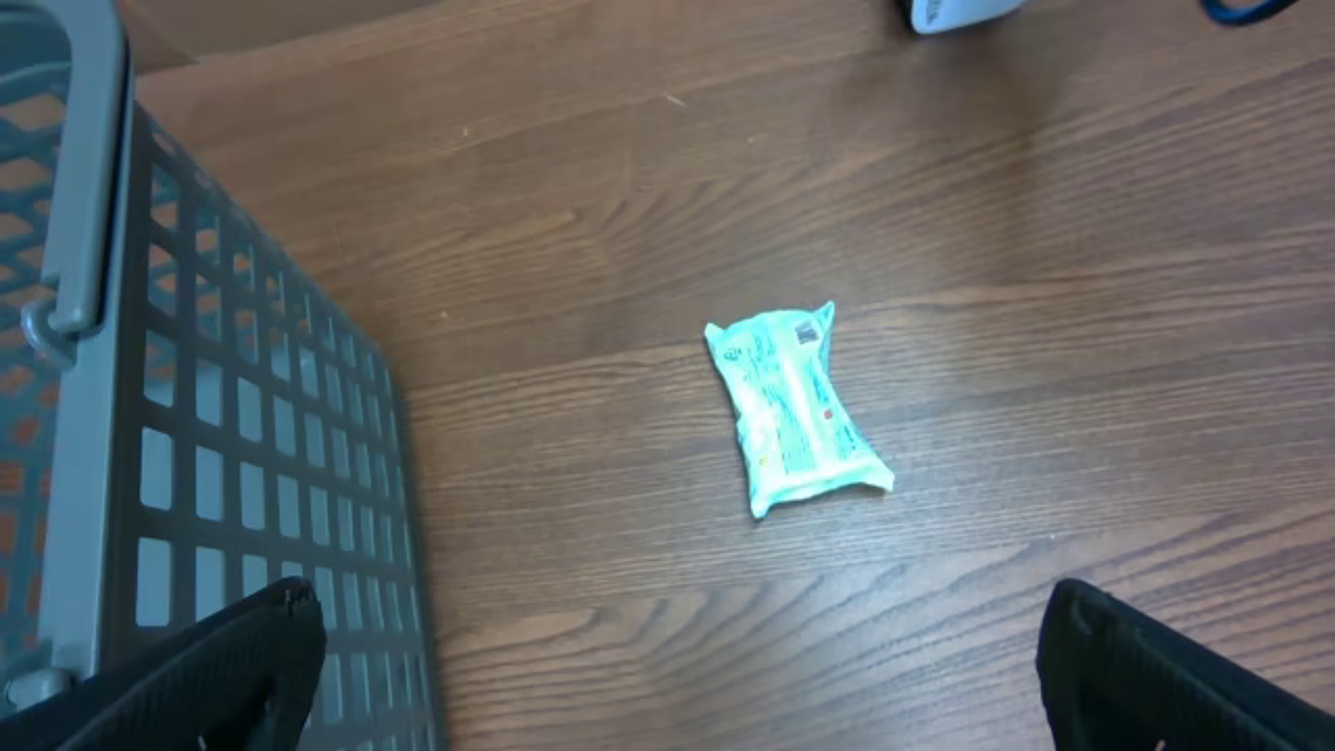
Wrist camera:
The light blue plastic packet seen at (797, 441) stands 3 cm high.
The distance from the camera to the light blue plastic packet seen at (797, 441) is 40 cm.
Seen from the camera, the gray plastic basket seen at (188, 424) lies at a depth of 23 cm.
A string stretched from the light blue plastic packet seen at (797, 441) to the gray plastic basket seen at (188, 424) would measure 29 cm.
